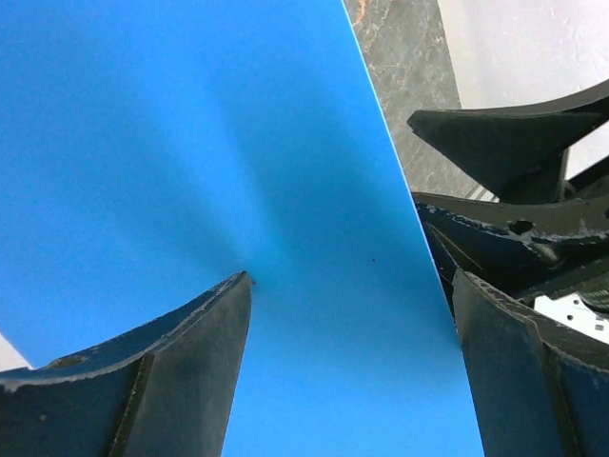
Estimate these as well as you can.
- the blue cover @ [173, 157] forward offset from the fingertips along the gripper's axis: 2.6 cm.
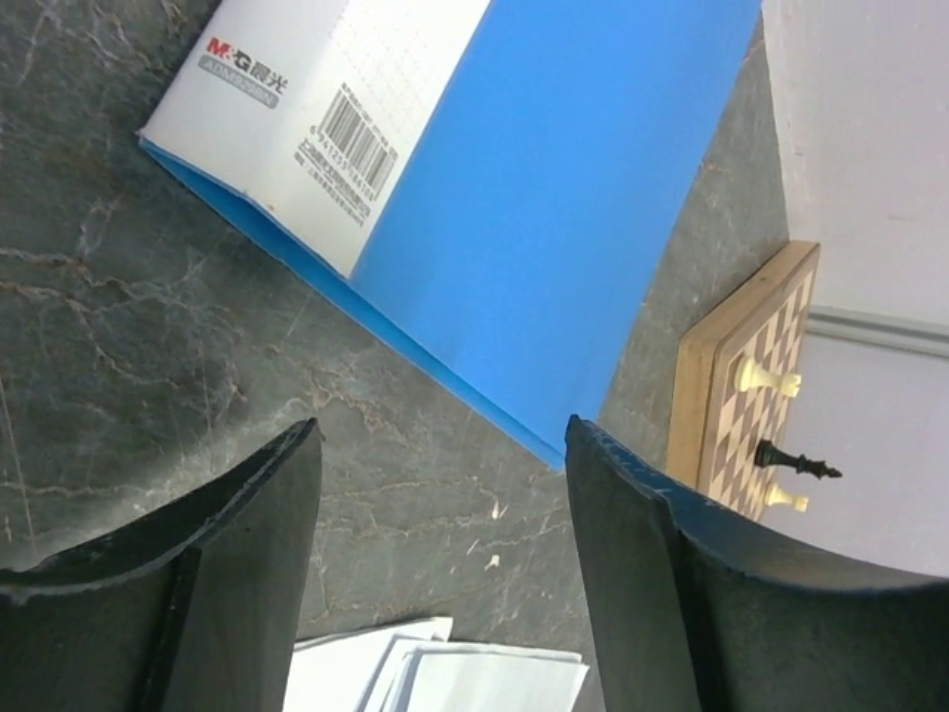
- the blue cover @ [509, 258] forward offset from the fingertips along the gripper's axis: 8.3 cm.
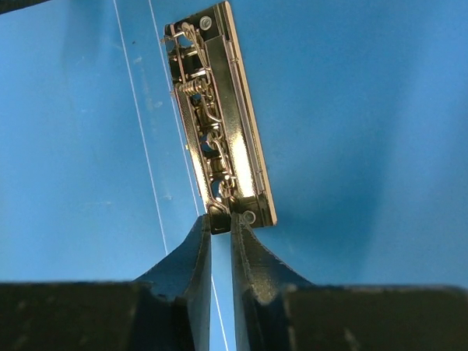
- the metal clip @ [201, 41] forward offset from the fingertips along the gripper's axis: 6.4 cm.
